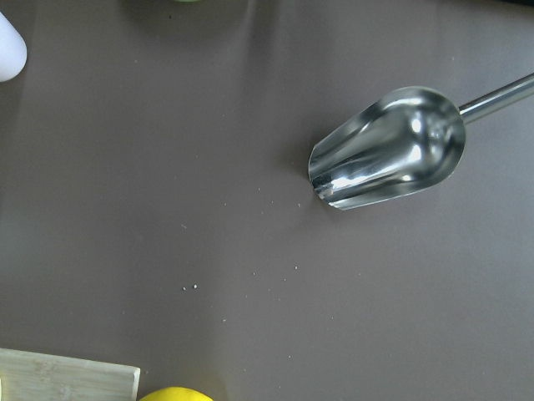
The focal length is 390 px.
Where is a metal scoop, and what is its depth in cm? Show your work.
Location: (395, 149)
Edges: (396, 90), (451, 173)
Size in the image = √((451 - 396)² + (173 - 90)²) = 100 px
Physical size ≈ 9.5 cm
Depth = focal length · physical size / size in the image = 390 · 9.5 / 100 = 37.0 cm
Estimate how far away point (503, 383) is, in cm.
39.6
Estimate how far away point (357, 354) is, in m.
0.392
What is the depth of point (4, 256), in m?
0.382
